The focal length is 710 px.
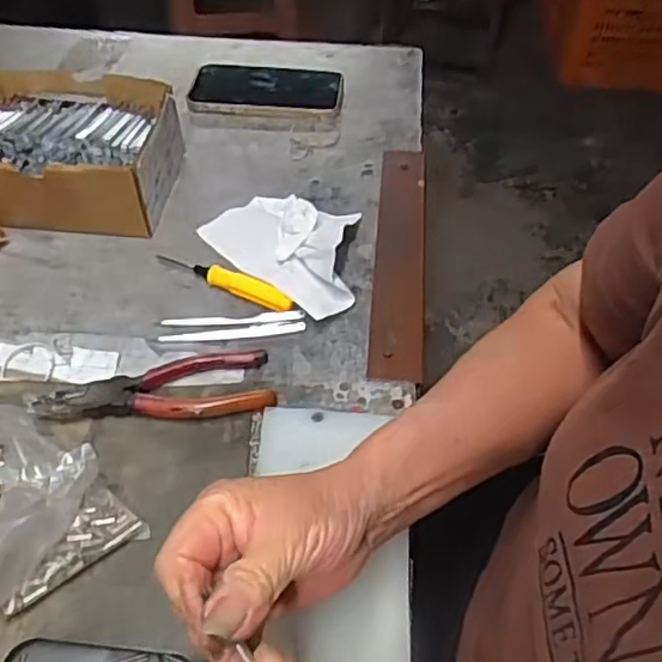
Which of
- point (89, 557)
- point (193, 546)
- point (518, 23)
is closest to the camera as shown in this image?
point (193, 546)

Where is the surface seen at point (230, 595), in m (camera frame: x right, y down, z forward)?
(-0.039, 0.102, 0.276)

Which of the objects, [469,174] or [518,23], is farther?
[518,23]

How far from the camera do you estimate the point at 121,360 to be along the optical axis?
0.500 meters

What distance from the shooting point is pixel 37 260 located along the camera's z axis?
56.1cm

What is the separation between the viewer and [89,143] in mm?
551

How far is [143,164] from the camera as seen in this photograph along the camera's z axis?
54.0 centimetres

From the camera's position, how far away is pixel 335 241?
1.706 feet

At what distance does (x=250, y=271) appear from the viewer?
1.775 ft

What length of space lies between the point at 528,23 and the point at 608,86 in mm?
254

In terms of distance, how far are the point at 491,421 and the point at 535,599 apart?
3.56 inches

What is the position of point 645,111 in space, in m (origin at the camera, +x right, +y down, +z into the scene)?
(0.699, -0.487, 1.562)

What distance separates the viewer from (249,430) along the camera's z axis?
461 mm

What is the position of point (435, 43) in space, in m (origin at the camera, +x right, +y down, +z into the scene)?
(0.258, -0.710, 1.758)

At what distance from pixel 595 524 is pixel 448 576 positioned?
22.7 centimetres

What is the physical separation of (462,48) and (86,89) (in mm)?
1302

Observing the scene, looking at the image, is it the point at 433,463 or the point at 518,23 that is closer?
the point at 433,463

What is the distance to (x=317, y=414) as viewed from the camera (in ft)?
1.501

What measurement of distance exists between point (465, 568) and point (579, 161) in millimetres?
1230

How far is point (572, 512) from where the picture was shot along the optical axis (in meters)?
0.294

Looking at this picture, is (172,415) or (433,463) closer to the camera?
(433,463)

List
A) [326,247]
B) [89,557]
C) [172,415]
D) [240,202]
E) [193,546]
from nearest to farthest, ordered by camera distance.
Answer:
[193,546] < [89,557] < [172,415] < [326,247] < [240,202]

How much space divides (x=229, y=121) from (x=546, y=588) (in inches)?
20.15
